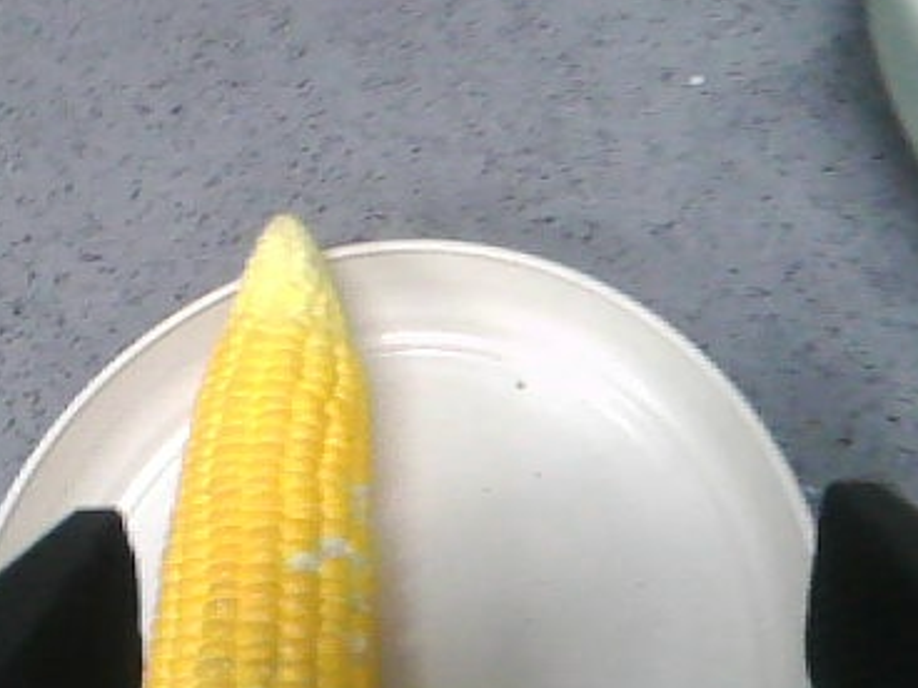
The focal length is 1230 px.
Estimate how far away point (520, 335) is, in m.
0.309
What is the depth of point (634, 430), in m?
0.297
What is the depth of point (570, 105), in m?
0.354
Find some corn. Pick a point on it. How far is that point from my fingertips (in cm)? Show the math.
Where the fingertips would meet: at (477, 568), depth ≈ 12.0 cm
Corn: at (260, 666), depth ≈ 24.3 cm
Ahead = object depth − fingertip depth = 24.3 − 12.0 = 12.3 cm
Right of the fingertips ≈ -4.2 cm
Down from the fingertips ≈ 5.0 cm
Distance = √(ahead² + right² + down²) = √(12.3² + (-4.2)² + 5.0²) = 13.9 cm
